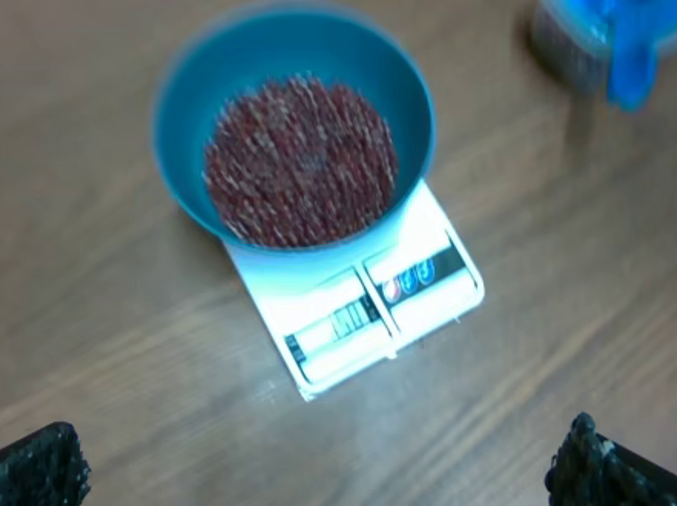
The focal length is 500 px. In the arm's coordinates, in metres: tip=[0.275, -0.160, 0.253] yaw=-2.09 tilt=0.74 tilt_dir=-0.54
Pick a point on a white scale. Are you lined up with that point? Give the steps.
White scale: at (350, 298)
Going straight down, the gripper lands at: (315, 428)
Error right in the picture: about 0.024 m
Error up in the picture: about 0.090 m
Picture right, in the arm's axes = (cos(yaw), sin(yaw)) = (cos(-2.09), sin(-2.09)) = (-0.496, -0.868)
Picture up, in the arm's axes = (-sin(yaw), cos(yaw)) = (0.868, -0.496)
Move = error right * picture right + error up * picture up = 0.024 * (-0.496, -0.868) + 0.090 * (0.868, -0.496) = (0.066, -0.065) m
Target = tip + move = (0.275, -0.160) + (0.066, -0.065) = (0.341, -0.225) m
Length of the move = sqrt(0.066^2 + (-0.065)^2) = 0.093 m
Lined up (within 0.02 m)? 0.093 >= 0.02, so no
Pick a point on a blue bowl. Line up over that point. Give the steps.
Blue bowl: at (280, 42)
Going straight down, the gripper lands at: (315, 428)
Error right in the picture: about -0.029 m
Error up in the picture: about 0.253 m
Picture right, in the arm's axes = (cos(yaw), sin(yaw)) = (cos(-2.09), sin(-2.09)) = (-0.496, -0.868)
Picture up, in the arm's axes = (-sin(yaw), cos(yaw)) = (0.868, -0.496)
Move = error right * picture right + error up * picture up = -0.029 * (-0.496, -0.868) + 0.253 * (0.868, -0.496) = (0.234, -0.100) m
Target = tip + move = (0.275, -0.160) + (0.234, -0.100) = (0.509, -0.260) m
Length of the move = sqrt(0.234^2 + (-0.100)^2) = 0.254 m
Lined up to begin with (within 0.02 m)? 0.254 >= 0.02, so no
